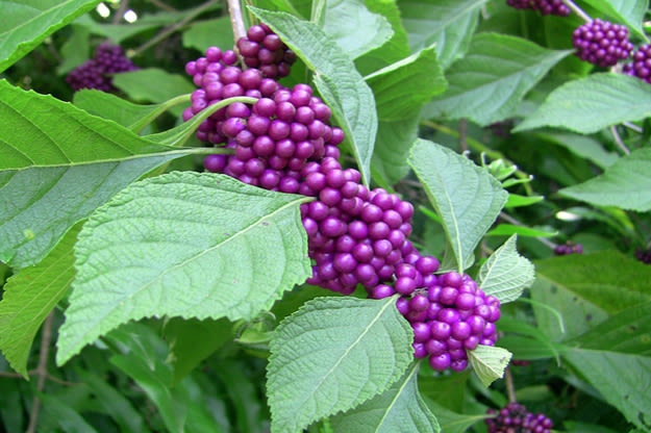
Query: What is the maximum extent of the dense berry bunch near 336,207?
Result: Approximately 106 mm.
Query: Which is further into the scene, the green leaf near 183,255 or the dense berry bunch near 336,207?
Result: The dense berry bunch.
